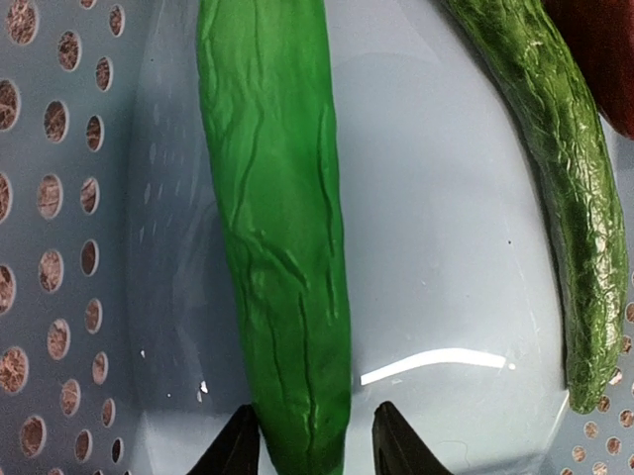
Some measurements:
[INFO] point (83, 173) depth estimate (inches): 2.5
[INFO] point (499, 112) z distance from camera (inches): 3.8
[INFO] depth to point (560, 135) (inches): 3.1
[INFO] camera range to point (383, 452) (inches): 2.8
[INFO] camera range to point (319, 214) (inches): 2.9
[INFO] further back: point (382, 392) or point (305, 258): point (382, 392)
